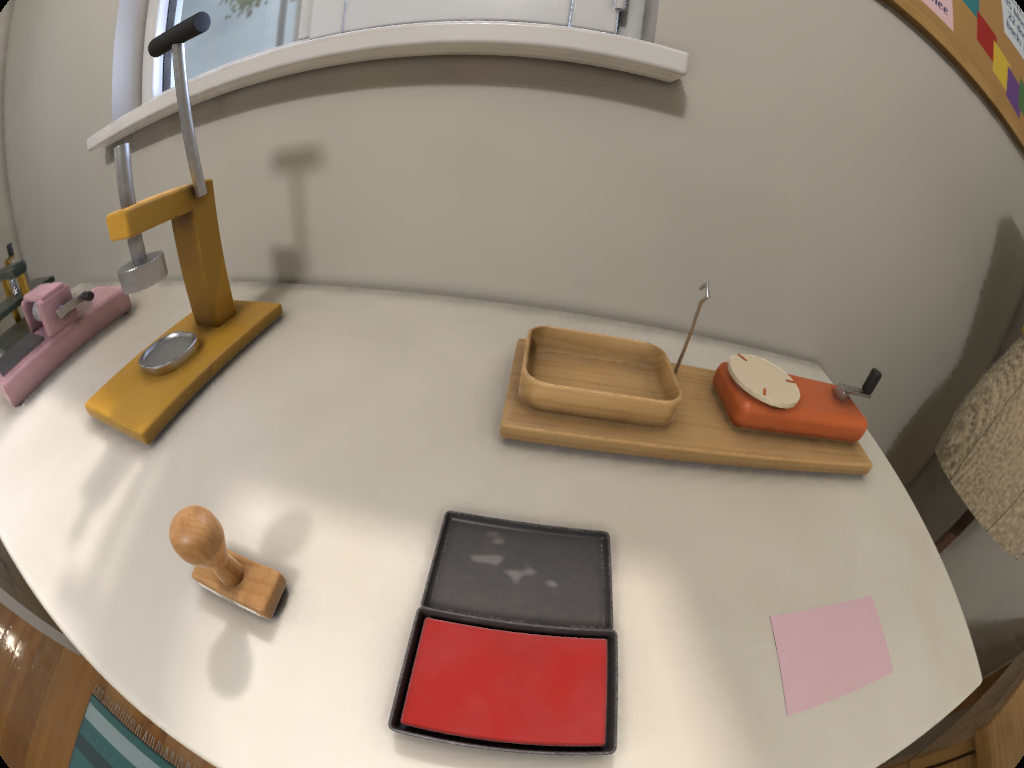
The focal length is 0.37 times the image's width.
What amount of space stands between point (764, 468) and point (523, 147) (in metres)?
0.44

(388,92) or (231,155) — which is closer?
(388,92)

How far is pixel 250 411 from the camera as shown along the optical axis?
0.975ft

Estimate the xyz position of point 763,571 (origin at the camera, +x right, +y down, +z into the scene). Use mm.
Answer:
(187, 139, 216)

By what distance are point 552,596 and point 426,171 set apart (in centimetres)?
47.4

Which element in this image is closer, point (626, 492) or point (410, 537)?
point (410, 537)

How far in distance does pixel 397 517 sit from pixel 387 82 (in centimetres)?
48.6

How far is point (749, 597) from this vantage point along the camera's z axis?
20.0cm

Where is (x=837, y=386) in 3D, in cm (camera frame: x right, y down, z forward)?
(36.2, 0.3, 31.6)

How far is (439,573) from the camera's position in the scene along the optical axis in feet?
0.68

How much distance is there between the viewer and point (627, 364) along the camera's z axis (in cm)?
38.0

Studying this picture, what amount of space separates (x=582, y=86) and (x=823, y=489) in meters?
0.51

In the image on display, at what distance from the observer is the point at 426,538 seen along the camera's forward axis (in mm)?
229

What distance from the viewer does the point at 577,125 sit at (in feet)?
1.23

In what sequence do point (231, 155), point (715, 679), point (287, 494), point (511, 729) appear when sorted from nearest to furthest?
point (511, 729), point (715, 679), point (287, 494), point (231, 155)

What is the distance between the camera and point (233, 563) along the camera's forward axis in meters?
0.16

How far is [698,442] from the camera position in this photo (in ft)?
0.97

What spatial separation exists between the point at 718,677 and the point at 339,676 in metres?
0.22

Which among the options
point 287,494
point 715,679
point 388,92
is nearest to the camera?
point 715,679

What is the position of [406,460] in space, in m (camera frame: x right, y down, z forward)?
(-0.081, 0.058, 0.280)

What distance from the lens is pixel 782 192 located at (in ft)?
1.22

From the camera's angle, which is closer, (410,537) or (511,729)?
(511,729)

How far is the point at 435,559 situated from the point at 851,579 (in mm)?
336
